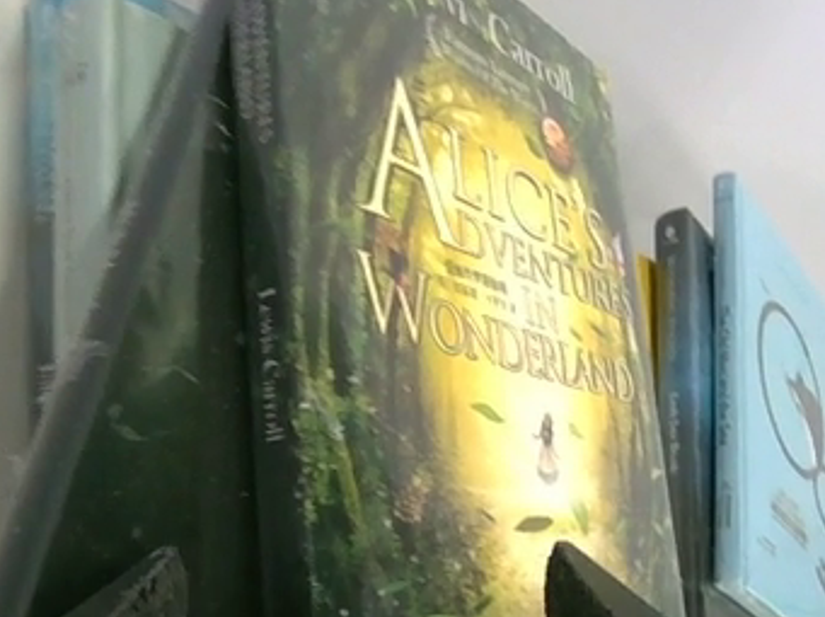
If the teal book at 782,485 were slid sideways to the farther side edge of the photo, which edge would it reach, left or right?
Left.
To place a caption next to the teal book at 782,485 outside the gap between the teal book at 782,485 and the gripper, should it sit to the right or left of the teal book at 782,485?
Right.
